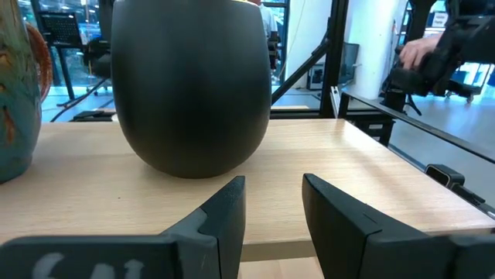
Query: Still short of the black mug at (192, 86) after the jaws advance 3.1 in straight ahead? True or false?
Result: False.
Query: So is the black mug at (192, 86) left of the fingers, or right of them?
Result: Left.
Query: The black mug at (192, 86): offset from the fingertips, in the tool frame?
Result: Left 1.6 in, up 1.5 in, forward 1.6 in.
